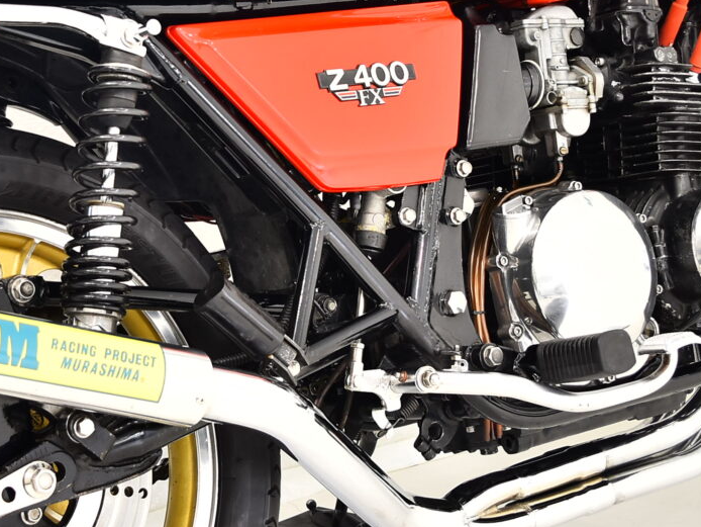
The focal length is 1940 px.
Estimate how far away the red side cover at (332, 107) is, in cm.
187.9
